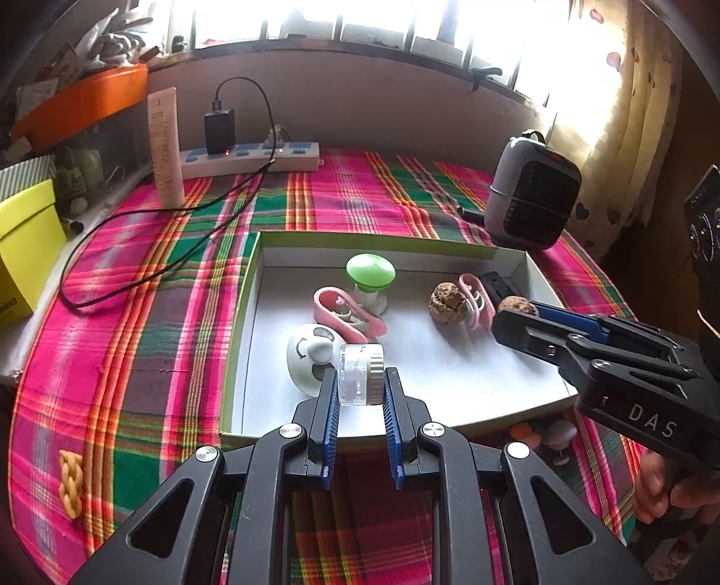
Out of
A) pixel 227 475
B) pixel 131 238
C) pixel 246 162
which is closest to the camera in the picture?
pixel 227 475

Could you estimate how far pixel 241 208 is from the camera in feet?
0.886

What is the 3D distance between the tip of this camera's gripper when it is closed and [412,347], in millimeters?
64

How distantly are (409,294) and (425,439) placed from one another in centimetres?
15.2

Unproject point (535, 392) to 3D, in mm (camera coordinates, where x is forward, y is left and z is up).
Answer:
(170, -131, -64)

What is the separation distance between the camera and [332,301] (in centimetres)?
18.0

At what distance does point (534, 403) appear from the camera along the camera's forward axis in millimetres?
164

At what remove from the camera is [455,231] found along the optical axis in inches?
11.85

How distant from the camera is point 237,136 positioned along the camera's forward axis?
41.9cm

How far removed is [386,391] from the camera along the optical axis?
0.101m

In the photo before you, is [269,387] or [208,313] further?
[208,313]

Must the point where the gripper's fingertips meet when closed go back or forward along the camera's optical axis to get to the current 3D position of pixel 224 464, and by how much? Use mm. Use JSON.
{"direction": "back", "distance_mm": 68}

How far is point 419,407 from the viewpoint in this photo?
0.092 m

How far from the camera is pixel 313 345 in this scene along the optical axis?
5.70 inches

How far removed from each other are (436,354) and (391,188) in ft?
0.856

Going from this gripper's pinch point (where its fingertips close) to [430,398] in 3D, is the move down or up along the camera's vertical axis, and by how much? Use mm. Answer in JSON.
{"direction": "down", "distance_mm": 22}

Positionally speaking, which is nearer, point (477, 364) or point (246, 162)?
point (477, 364)

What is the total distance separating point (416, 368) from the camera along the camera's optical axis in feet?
0.568

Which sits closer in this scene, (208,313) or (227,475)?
(227,475)

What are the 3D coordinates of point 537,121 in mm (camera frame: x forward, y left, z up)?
(488, -459, 476)

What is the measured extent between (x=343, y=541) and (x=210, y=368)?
0.410ft

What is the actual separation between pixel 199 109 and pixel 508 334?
580 mm

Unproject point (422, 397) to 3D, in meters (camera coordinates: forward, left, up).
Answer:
(0.160, -0.038, -0.056)

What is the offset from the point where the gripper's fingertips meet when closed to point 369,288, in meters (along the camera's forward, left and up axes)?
(0.043, -0.006, 0.046)

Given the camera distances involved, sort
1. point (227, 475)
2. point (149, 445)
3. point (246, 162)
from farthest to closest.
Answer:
point (246, 162)
point (149, 445)
point (227, 475)

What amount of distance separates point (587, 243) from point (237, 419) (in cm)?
95.2

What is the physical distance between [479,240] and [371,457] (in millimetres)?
266
